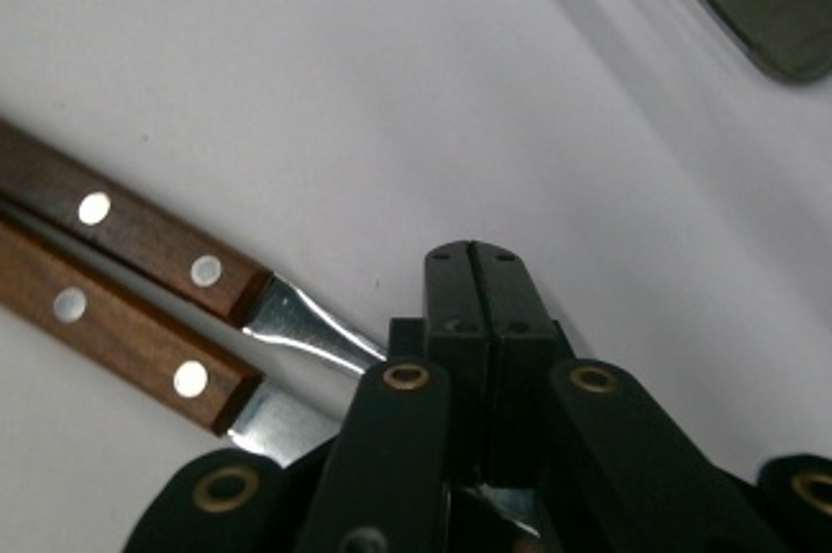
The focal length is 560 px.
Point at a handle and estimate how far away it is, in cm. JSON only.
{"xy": [83, 308], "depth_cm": 10.1}
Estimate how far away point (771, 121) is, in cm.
12.3
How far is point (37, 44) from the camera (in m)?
0.131
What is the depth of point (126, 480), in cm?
10.1
